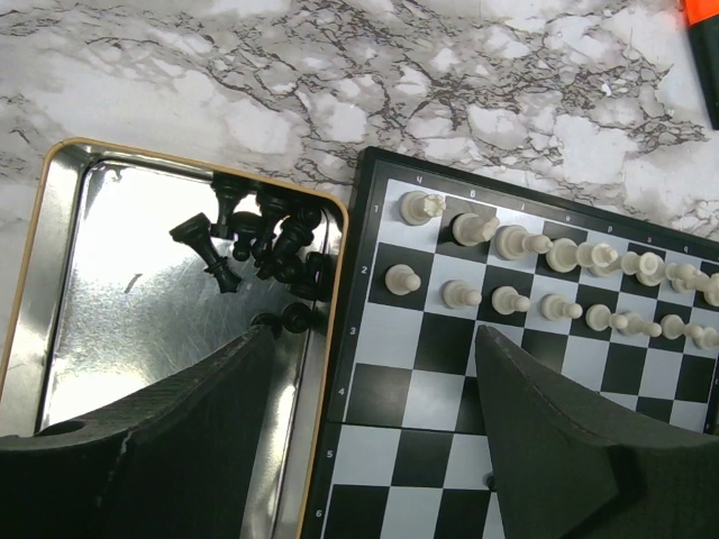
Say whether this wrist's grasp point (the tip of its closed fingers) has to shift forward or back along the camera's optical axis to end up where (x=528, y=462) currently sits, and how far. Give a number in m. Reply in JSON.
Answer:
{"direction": "back", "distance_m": 0.061}

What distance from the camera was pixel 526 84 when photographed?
0.928ft

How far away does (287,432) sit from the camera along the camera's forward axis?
10.17 inches

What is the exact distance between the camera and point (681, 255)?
0.298m

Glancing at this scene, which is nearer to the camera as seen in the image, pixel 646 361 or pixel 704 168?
pixel 646 361

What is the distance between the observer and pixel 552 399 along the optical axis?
0.281 feet

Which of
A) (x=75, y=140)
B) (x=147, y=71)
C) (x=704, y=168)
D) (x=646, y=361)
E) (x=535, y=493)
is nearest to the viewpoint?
(x=535, y=493)

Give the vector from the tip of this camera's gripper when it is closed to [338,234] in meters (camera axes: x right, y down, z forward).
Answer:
(-0.014, -0.037, 0.078)

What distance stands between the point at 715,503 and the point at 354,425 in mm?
221

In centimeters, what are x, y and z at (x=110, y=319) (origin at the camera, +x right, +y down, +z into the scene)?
(-11.5, 2.3, 23.5)

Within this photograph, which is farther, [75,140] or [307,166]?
[307,166]

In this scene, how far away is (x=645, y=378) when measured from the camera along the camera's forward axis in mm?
297

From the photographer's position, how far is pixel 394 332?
25.4 cm

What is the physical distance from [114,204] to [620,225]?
27.7 centimetres

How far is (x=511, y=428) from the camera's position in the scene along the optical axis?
0.330 feet

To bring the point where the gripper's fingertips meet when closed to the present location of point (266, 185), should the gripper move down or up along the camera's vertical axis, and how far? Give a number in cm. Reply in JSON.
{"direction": "up", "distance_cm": 5.7}

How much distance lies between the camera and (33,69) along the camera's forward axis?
0.224 m

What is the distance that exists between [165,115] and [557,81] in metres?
0.222

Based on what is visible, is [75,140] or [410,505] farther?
[410,505]

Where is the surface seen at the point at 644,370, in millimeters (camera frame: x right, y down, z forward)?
(182, 64, 296)

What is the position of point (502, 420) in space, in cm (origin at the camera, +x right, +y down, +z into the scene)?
(3.3, 3.4, 10.8)

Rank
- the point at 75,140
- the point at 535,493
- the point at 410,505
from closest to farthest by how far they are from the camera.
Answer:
the point at 535,493
the point at 75,140
the point at 410,505

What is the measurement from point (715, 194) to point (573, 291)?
14.8cm

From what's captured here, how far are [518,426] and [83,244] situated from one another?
21.1 centimetres

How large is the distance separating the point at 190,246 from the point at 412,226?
0.357 ft

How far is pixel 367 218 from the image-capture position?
0.812 feet

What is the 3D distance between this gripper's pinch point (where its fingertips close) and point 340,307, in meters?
0.100
